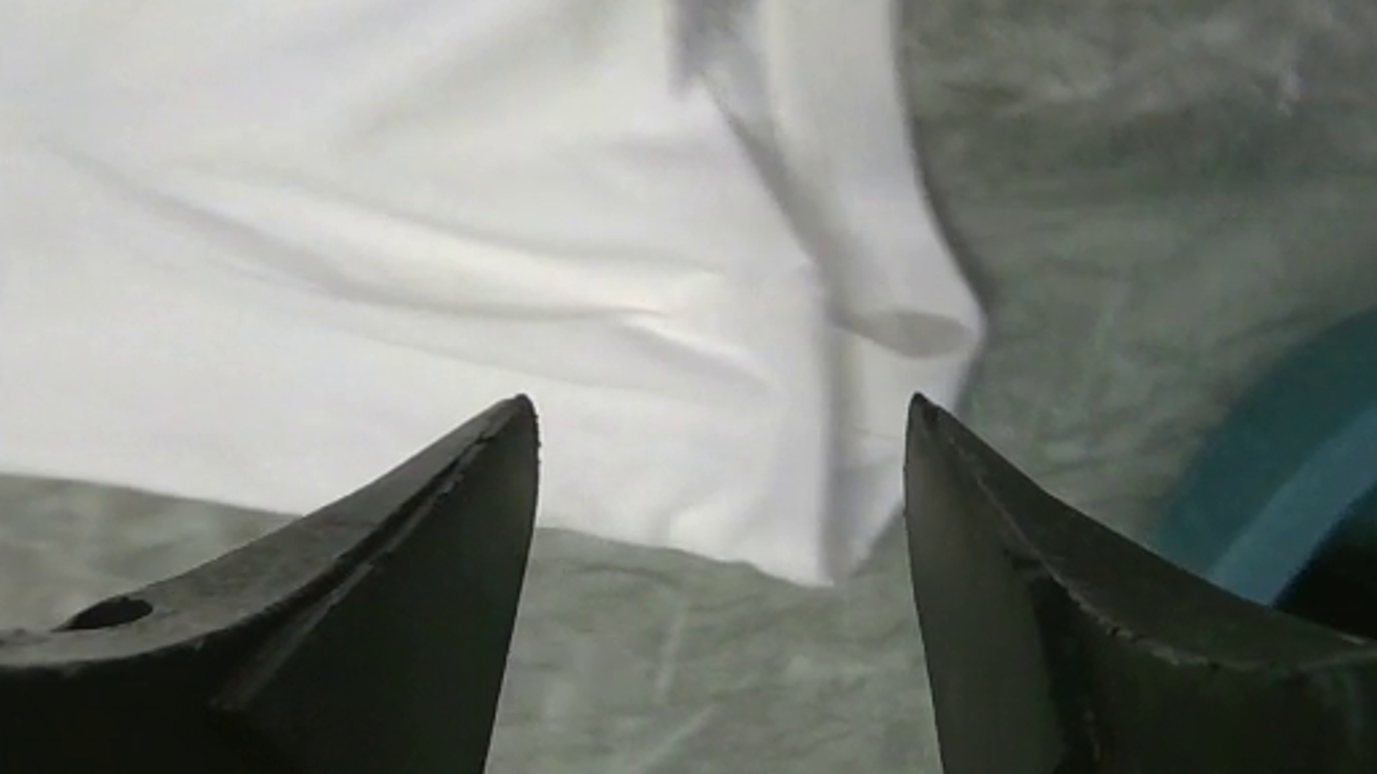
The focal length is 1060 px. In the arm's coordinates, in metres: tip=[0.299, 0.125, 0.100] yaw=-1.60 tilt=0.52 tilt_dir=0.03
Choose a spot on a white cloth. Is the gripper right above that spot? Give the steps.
White cloth: pixel (384, 41)
Going straight down, the gripper lands at: (747, 234)
Error right in the image ~ -0.077 m
Error up in the image ~ 0.043 m
Image right, in the arm's axes = (cos(yaw), sin(yaw)) = (cos(-1.60), sin(-1.60)) = (-0.029, -1.000)
Image up, in the arm's axes = (-sin(yaw), cos(yaw)) = (1.000, -0.029)
Move = error right * image right + error up * image up = -0.077 * (-0.029, -1.000) + 0.043 * (1.000, -0.029) = (0.045, 0.076) m
New position = tip + move = (0.299, 0.125) + (0.045, 0.076) = (0.344, 0.201) m
Length of the move = sqrt(0.045**2 + 0.076**2) = 0.088 m
Lined up (within 0.02 m)? 0.088 >= 0.02, so no
